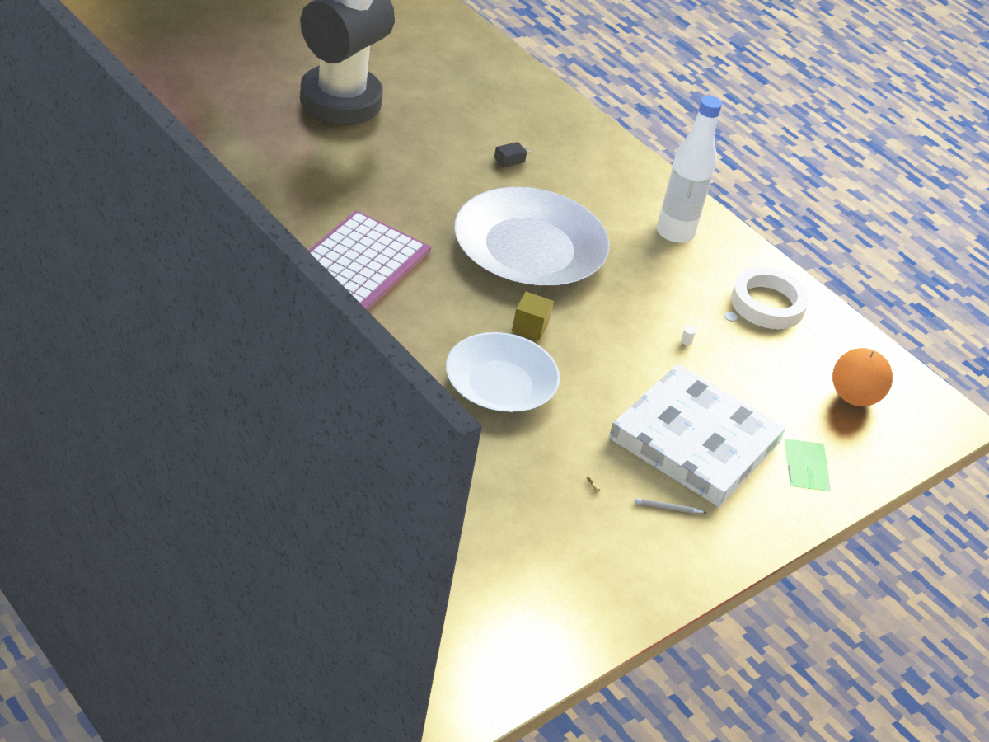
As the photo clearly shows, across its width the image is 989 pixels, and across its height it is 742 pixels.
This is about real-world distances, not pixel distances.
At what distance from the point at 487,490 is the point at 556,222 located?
1.829ft

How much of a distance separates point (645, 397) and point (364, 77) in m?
0.747

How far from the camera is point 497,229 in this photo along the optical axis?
2.298 m

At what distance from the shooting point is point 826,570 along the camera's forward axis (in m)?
2.839

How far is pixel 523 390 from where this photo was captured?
6.743 feet

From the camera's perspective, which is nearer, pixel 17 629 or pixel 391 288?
pixel 391 288

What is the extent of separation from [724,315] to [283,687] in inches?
34.57

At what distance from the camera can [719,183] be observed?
3.686 m

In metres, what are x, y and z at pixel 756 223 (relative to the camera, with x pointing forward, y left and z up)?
(3.592, -0.602, 0.339)

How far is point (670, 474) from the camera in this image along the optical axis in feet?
6.494

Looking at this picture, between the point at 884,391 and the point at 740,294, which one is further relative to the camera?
the point at 740,294

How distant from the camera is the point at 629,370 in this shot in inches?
83.42

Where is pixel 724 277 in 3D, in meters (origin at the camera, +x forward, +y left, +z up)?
(2.298, -0.338, 0.137)

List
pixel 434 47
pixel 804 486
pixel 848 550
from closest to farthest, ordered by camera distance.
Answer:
pixel 804 486 → pixel 434 47 → pixel 848 550

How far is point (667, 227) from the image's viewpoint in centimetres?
233.2

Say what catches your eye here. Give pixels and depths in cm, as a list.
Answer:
- charger (511, 154): 241.1 cm
- box (697, 434): 200.5 cm

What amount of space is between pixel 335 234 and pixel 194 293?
709 millimetres

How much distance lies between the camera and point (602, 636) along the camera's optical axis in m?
1.782
